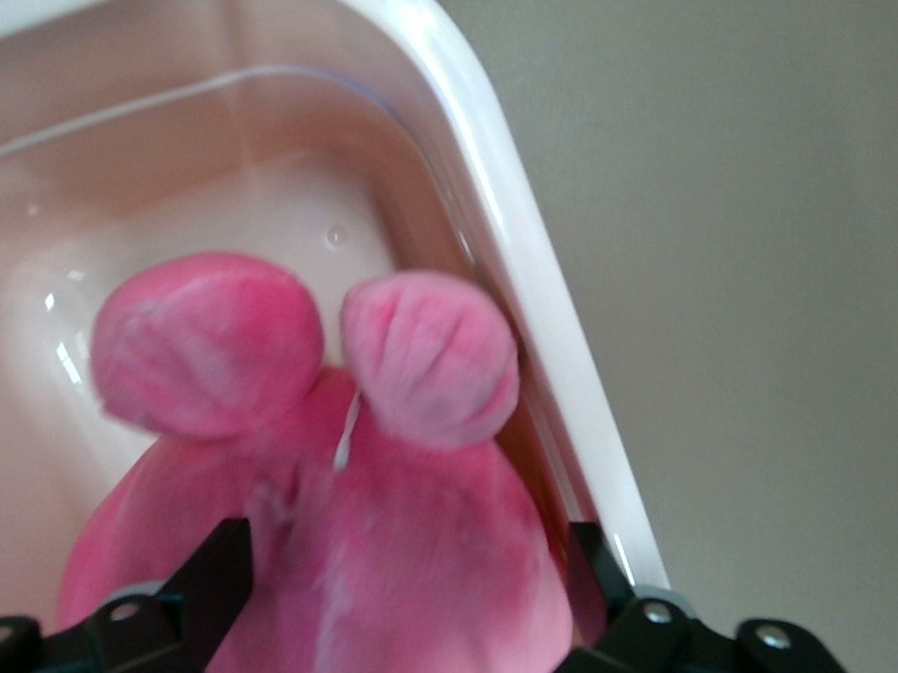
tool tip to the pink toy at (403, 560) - 0.8cm.
